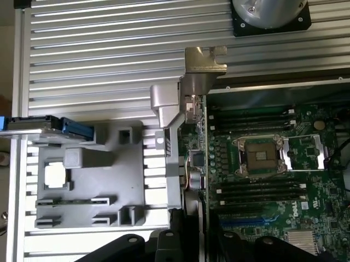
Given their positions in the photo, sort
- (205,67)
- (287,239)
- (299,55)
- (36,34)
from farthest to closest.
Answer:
(36,34) → (299,55) → (287,239) → (205,67)

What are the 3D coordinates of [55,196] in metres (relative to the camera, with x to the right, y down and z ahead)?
(-0.241, 0.127, 0.430)

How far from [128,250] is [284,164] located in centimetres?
37.4

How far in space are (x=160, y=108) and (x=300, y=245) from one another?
1.139ft

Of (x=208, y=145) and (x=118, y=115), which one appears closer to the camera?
(x=208, y=145)

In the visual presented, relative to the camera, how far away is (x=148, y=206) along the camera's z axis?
16.75 inches

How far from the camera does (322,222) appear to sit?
1.245ft

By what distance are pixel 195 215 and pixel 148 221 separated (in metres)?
0.325

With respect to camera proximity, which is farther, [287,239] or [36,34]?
[36,34]

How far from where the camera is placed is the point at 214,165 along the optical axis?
405 millimetres

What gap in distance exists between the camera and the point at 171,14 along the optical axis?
0.477m

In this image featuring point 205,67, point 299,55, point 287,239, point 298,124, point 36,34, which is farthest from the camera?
point 36,34

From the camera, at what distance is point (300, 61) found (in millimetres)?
441

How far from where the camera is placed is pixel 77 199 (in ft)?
1.407

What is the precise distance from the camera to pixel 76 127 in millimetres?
348

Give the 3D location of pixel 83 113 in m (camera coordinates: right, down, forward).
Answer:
(-0.195, -0.044, 0.460)

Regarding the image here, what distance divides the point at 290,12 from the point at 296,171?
12.15 inches

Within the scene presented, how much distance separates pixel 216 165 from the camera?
0.406 metres

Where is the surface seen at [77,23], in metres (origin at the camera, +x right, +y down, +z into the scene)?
(-0.223, -0.253, 0.489)

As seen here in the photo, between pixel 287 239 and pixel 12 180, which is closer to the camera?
pixel 287 239

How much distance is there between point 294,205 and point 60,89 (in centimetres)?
52.9

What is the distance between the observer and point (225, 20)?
46.7 centimetres

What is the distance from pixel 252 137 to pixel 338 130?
0.529 ft
